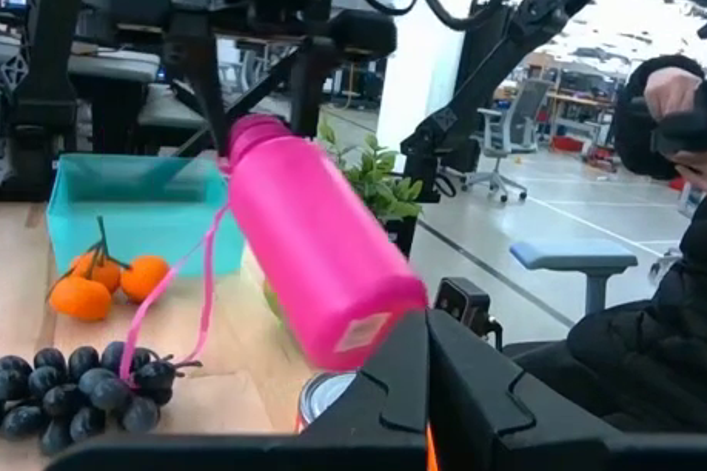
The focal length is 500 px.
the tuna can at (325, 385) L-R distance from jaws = left by 5 cm
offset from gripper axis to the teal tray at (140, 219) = left by 23 cm, down by 8 cm
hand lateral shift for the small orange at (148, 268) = left by 22 cm
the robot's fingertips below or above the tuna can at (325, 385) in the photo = above
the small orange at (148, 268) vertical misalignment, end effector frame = down by 12 cm
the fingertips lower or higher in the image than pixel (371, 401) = higher
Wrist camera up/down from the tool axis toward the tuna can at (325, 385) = down
